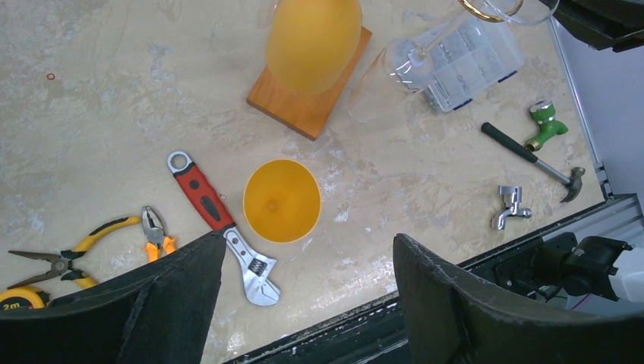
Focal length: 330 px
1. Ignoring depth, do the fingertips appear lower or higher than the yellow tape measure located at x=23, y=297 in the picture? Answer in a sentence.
The fingertips are higher in the picture.
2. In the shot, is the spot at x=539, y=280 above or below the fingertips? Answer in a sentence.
In the shot, the spot at x=539, y=280 is below the fingertips.
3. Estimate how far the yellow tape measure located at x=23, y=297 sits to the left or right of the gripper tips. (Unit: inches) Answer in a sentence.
The left/right displacement of the yellow tape measure located at x=23, y=297 relative to the tool tip is 13.9 inches left.
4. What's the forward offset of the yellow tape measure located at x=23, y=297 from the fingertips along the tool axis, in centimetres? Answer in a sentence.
Moving straight along its axis, the tool tip reaches the level of the yellow tape measure located at x=23, y=297 after 7.6 centimetres.
